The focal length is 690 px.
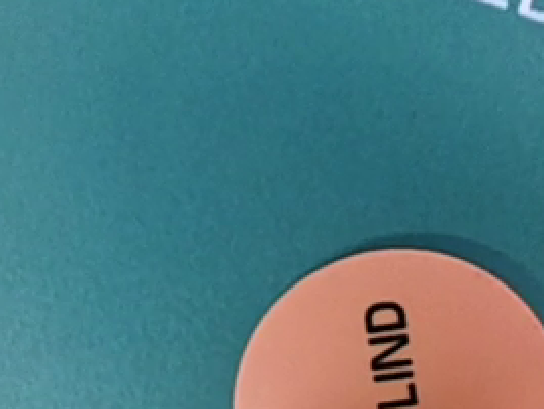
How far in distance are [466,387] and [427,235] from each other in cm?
2.3

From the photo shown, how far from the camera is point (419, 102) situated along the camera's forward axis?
4.03 inches

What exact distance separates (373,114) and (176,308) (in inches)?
1.68

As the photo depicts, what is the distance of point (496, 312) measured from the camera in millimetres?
94

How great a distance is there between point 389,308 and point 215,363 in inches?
1.12

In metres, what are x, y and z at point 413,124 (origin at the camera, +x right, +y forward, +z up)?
(0.021, 0.102, 0.012)

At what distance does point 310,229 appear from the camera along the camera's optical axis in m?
0.103

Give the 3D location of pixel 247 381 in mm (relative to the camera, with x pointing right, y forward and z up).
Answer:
(-4, 100, -26)

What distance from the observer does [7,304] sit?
0.364ft

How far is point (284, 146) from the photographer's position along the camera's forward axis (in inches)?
4.14

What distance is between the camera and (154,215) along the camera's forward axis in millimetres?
108

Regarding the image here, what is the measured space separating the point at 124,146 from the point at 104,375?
0.037 metres

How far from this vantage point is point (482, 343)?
9.3 cm

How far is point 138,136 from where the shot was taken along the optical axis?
4.31 inches

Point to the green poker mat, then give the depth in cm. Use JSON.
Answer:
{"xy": [33, 201], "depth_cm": 11.2}
